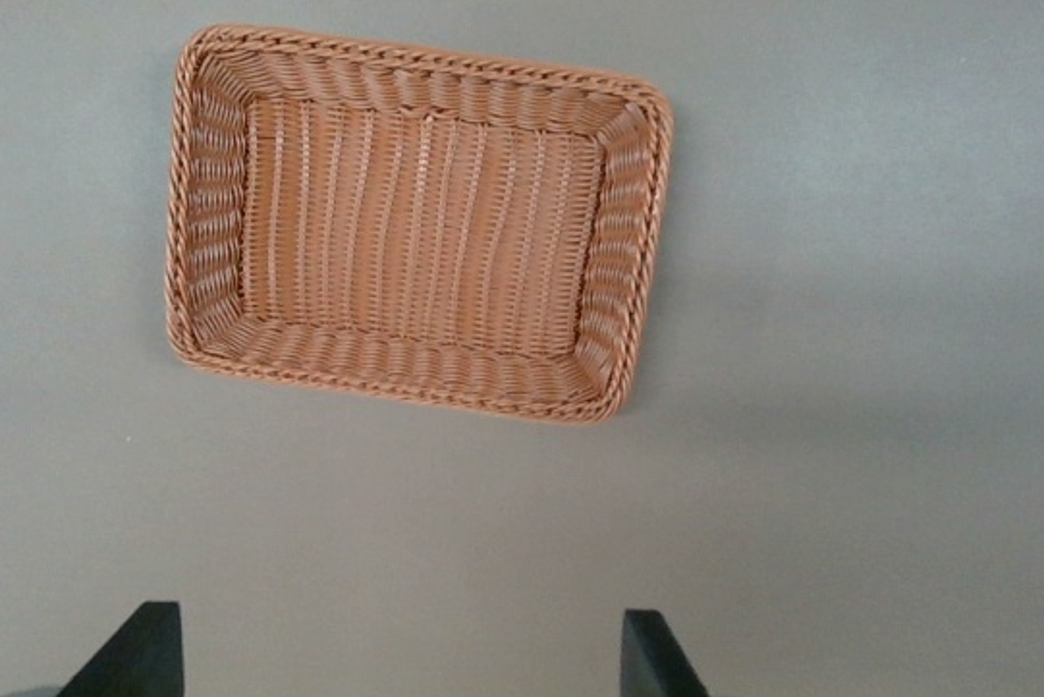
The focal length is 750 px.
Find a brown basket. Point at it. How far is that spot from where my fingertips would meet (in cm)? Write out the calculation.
Where the fingertips would meet: at (402, 650), depth ≈ 16.4 cm
Brown basket: at (408, 223), depth ≈ 57.1 cm
Forward = object depth - fingertip depth = 57.1 - 16.4 = 40.7 cm
Right of the fingertips ≈ -2.1 cm
Down from the fingertips ≈ -17.2 cm
Total distance = sqrt(forward^2 + right^2 + down^2) = sqrt(40.7^2 + (-2.1)^2 + (-17.2)^2) = 44.2 cm
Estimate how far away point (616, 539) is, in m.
0.613
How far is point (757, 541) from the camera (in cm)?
60.8
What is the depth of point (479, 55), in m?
0.497
